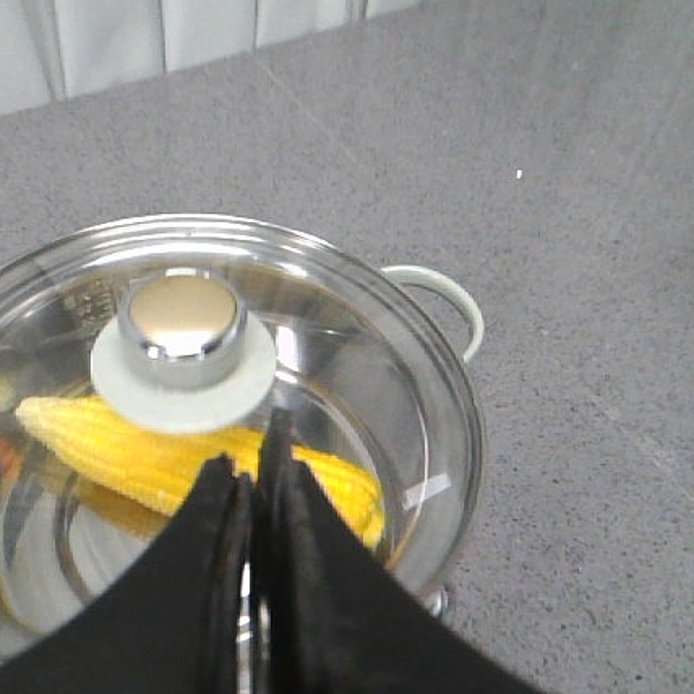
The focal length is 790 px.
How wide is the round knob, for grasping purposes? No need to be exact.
4cm

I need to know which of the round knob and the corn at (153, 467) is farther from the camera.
the corn

